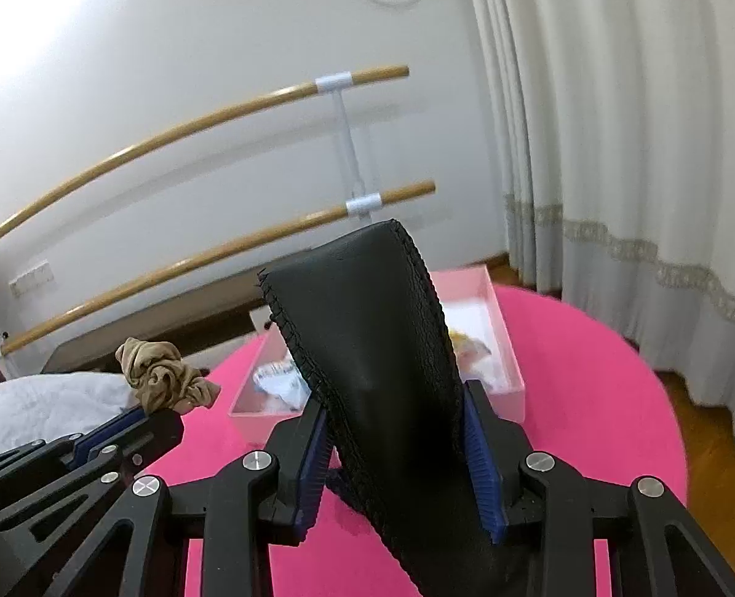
Prompt: The spot at pixel x=494, y=18 or the black leather pouch at pixel x=381, y=353: which one is nearer the camera?
Response: It looks like the black leather pouch at pixel x=381, y=353 is nearer.

Prompt: The spot at pixel x=176, y=87 or the spot at pixel x=286, y=516: which one is nearer the camera?
Response: It looks like the spot at pixel x=286, y=516 is nearer.

Prompt: The spot at pixel x=623, y=383 or the spot at pixel x=496, y=553: which one is nearer the camera?
Response: It looks like the spot at pixel x=496, y=553 is nearer.

Prompt: The spot at pixel x=179, y=334 or the spot at pixel x=548, y=391: which one is nearer the camera?
Response: It looks like the spot at pixel x=548, y=391 is nearer.

Prompt: I'm wondering how far the spot at pixel x=548, y=391 is from the black leather pouch at pixel x=381, y=353.
Response: Looks like 0.305 m.

